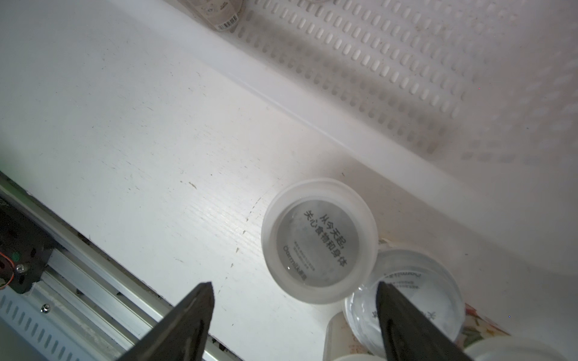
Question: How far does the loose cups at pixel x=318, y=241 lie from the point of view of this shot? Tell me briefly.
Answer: 12 cm, roughly.

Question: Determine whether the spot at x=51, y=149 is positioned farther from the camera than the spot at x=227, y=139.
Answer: yep

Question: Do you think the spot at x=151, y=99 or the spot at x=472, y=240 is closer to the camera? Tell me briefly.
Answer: the spot at x=472, y=240

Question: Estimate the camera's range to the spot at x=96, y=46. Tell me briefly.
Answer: Roughly 22 cm.

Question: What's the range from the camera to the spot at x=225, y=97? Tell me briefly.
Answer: Close to 20 cm.

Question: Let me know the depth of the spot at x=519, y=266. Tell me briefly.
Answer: It's 17 cm away.

